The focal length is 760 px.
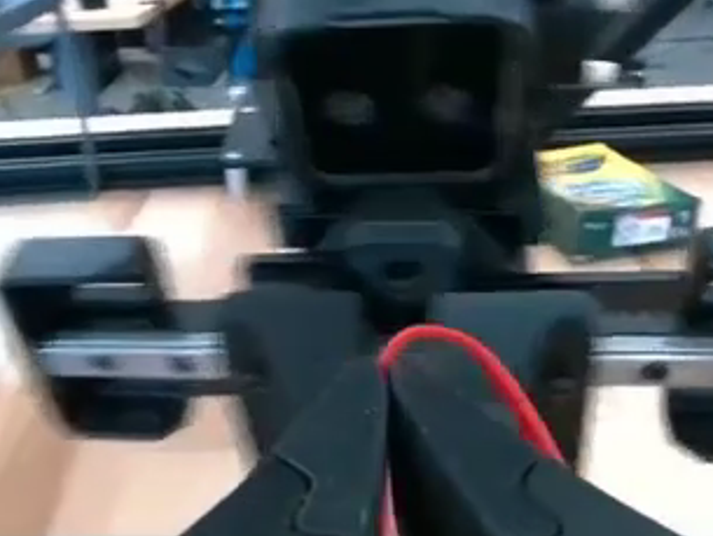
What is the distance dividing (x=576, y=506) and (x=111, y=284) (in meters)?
0.116

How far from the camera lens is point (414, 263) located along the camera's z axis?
0.158 metres

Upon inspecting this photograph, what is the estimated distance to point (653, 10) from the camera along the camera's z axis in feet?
1.576

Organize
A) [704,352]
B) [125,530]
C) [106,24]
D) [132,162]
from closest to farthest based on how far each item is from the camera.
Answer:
1. [704,352]
2. [125,530]
3. [132,162]
4. [106,24]

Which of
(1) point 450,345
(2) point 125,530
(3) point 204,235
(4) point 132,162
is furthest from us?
(4) point 132,162

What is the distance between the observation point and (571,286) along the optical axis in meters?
0.156

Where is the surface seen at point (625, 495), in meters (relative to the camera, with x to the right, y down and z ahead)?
(0.088, 0.074, 0.252)

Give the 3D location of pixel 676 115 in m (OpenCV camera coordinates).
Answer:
(0.226, -0.108, 0.546)

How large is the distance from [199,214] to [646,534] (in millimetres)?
428

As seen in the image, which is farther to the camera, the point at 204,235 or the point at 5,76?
the point at 5,76

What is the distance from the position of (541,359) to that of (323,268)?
1.96 inches

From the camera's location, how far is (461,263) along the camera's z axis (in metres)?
0.160

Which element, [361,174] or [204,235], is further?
[204,235]

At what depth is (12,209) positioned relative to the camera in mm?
485

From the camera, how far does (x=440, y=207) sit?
0.540 ft

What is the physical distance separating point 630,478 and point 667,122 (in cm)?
34.8

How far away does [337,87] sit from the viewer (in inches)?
5.74

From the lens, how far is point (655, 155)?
518 millimetres

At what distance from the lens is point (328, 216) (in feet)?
0.544

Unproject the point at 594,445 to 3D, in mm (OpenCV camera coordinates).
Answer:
(84, 63, 273)

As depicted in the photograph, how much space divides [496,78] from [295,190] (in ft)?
0.162

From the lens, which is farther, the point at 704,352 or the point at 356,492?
the point at 704,352

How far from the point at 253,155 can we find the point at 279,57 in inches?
13.95
